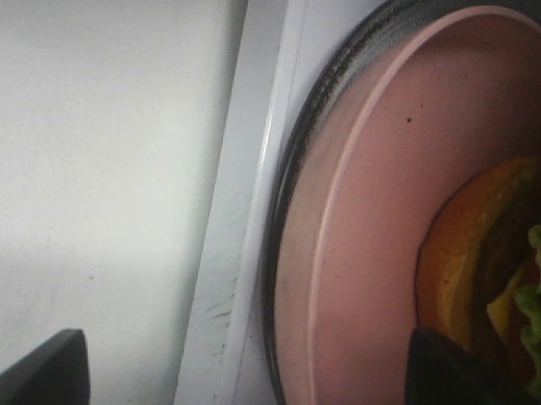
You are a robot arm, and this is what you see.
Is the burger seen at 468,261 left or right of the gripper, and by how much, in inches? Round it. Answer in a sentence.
To be in line with the burger seen at 468,261, the fingertips should slide 3 inches to the right.
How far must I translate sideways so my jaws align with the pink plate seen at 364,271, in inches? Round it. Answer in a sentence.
Seen from the wrist camera, the pink plate seen at 364,271 is offset from the fingertips by 2 inches to the right.
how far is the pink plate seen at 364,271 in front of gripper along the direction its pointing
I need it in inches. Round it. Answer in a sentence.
The approach-axis offset between the TCP and the pink plate seen at 364,271 is 4 inches.
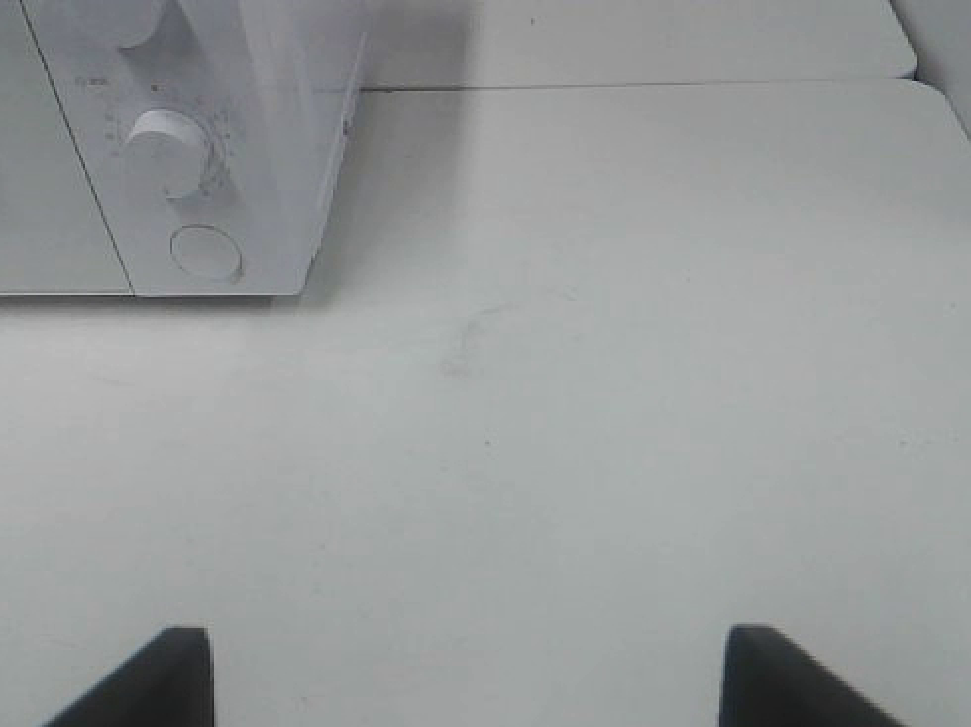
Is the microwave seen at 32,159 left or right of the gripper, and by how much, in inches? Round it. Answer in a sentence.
To be in line with the microwave seen at 32,159, the fingertips should slide 8 inches to the left.
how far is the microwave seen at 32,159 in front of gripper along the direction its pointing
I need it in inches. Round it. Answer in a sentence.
The approach-axis offset between the TCP and the microwave seen at 32,159 is 16 inches.
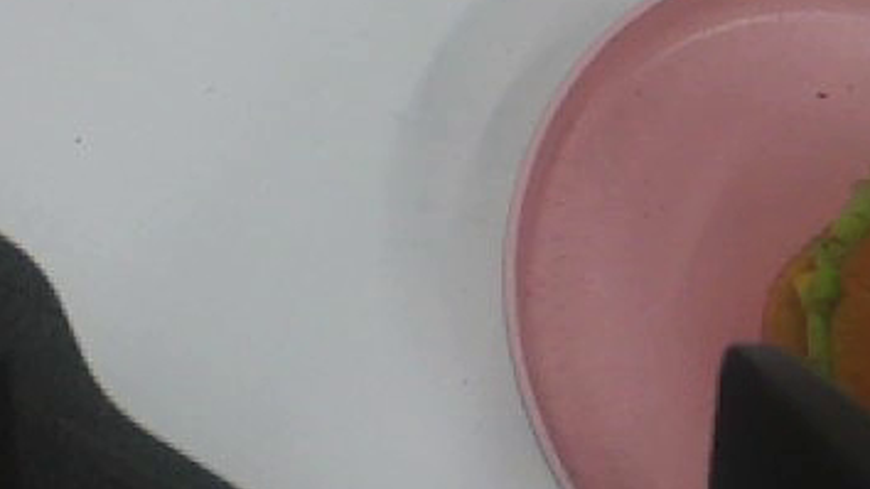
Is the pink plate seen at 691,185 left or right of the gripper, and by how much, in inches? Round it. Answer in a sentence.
To be in line with the pink plate seen at 691,185, the fingertips should slide 4 inches to the right.
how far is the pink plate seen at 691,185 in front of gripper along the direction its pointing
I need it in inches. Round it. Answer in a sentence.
The approach-axis offset between the TCP and the pink plate seen at 691,185 is 9 inches.
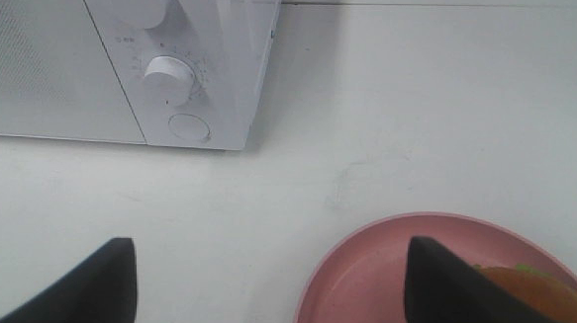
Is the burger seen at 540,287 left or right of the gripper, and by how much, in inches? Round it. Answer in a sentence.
To be in line with the burger seen at 540,287, the fingertips should slide 6 inches to the right.
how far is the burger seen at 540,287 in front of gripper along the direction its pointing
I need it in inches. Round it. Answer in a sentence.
The approach-axis offset between the TCP and the burger seen at 540,287 is 5 inches.
